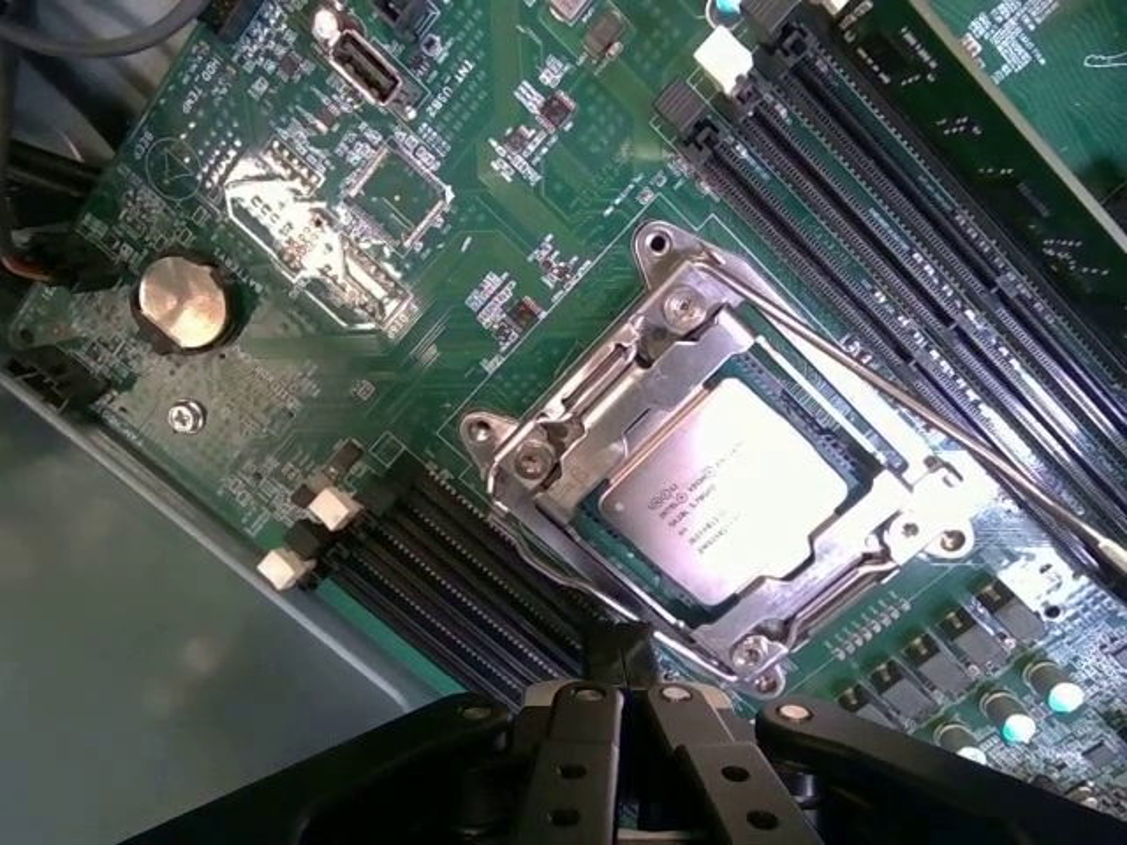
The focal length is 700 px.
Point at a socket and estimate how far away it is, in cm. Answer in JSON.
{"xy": [530, 442], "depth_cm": 15.3}
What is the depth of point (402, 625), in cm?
17.1
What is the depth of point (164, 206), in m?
0.149
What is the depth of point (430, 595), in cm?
16.8
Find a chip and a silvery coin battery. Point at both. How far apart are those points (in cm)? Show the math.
Chip: pixel (749, 495), depth ≈ 15.0 cm
Silvery coin battery: pixel (185, 301), depth ≈ 14.9 cm
Difference in the image plane ≈ 12.9 cm
Depth difference = 15.0 - 14.9 = 0.1 cm
Total distance = √(difference in the image plane² + depth difference²) = √(12.9² + 0.1²) = 12.9 cm
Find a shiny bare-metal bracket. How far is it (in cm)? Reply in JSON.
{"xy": [581, 414], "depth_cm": 14.9}
